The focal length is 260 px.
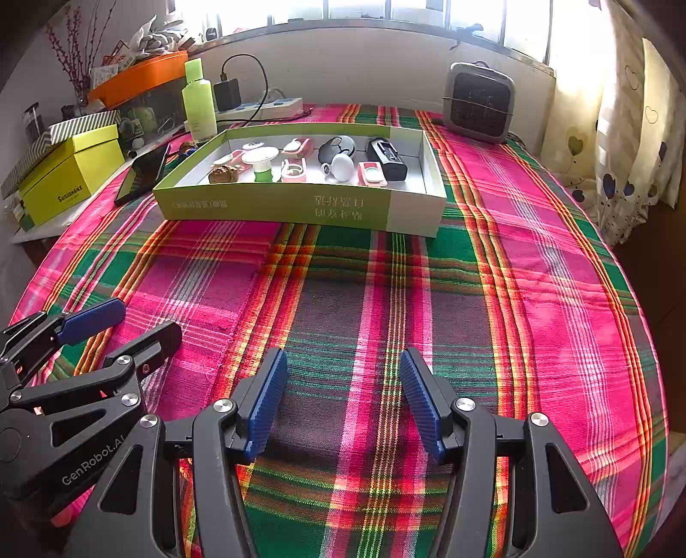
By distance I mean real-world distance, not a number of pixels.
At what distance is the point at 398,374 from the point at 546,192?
1.039 ft

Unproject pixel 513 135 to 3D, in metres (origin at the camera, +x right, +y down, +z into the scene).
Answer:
(0.364, -0.320, 0.398)

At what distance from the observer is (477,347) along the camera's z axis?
0.417 ft

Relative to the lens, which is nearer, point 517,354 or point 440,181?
point 517,354

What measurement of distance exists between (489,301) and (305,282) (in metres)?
0.115

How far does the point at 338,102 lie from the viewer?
20.68 inches

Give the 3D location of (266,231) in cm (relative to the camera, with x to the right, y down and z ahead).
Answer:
(-5.5, -4.1, 18.8)

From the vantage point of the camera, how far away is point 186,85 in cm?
45.4

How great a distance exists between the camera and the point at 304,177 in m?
0.208

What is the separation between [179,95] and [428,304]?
0.757m

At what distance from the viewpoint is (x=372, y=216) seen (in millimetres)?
177

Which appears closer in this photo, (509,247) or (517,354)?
(517,354)

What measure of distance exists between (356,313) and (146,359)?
0.112 m

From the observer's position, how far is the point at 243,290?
154 mm

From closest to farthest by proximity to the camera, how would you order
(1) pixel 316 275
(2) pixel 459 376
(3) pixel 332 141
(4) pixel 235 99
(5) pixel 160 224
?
(2) pixel 459 376, (1) pixel 316 275, (5) pixel 160 224, (3) pixel 332 141, (4) pixel 235 99

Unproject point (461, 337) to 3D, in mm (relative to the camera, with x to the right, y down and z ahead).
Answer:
(66, 27, 132)

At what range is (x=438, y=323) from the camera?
13.8 centimetres

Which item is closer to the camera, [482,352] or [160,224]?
[482,352]

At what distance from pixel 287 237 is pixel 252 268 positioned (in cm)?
3.5

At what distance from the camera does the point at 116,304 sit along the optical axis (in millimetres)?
132

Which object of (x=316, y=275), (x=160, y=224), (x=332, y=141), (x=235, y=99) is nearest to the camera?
(x=316, y=275)

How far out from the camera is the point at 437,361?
0.124 metres

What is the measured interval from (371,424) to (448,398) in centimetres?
4.3
